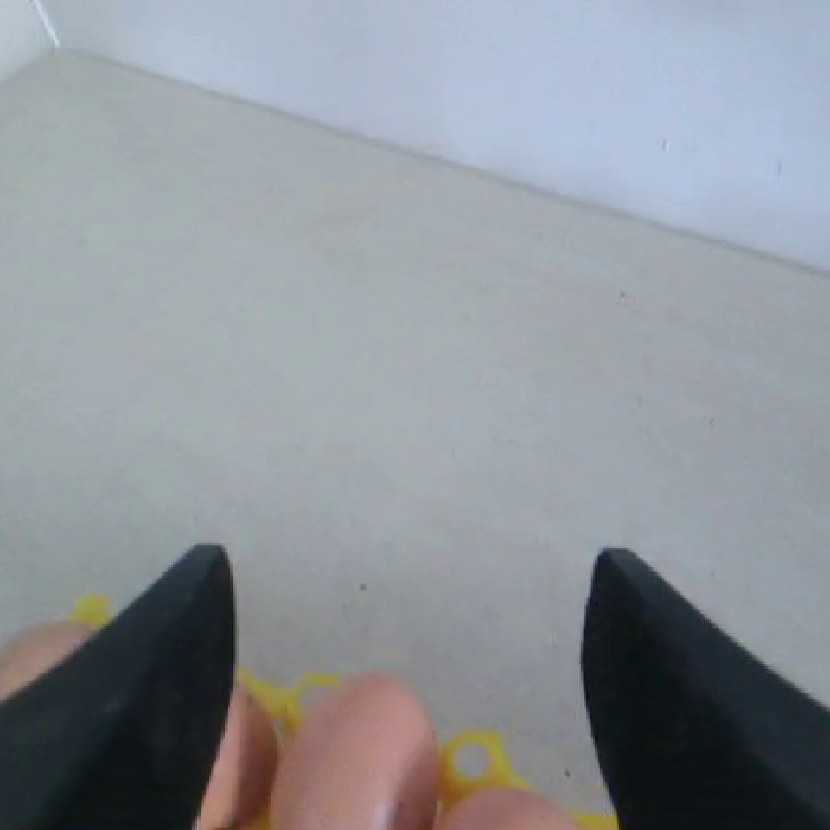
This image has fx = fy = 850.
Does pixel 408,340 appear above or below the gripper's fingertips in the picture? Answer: above
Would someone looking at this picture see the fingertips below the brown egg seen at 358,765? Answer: no
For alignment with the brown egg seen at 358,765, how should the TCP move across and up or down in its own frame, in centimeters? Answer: 1.3 left; 8.7 down
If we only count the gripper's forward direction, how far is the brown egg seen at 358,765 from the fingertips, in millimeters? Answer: 59
